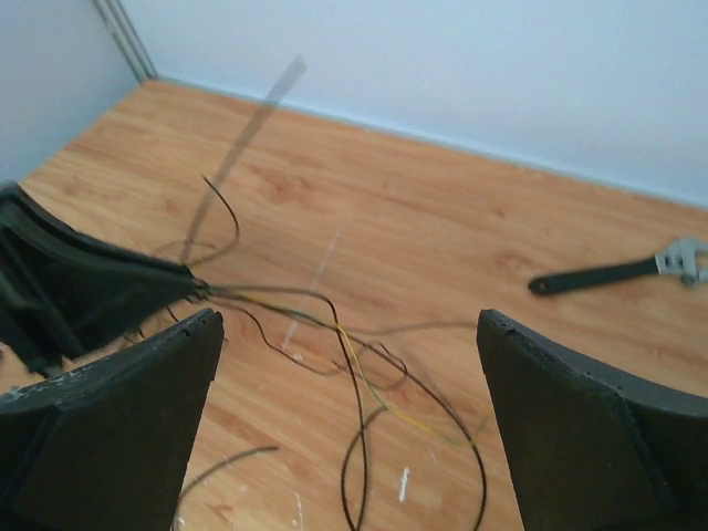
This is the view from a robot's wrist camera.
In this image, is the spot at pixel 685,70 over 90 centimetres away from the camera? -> nope
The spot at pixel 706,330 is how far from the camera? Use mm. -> It's about 402 millimetres away.
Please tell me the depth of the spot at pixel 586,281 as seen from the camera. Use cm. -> Estimated at 44.0 centimetres.
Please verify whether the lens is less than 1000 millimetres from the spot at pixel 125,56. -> yep
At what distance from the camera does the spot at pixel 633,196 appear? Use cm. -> The depth is 50.4 centimetres.
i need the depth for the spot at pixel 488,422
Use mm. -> I'd say 381 millimetres.
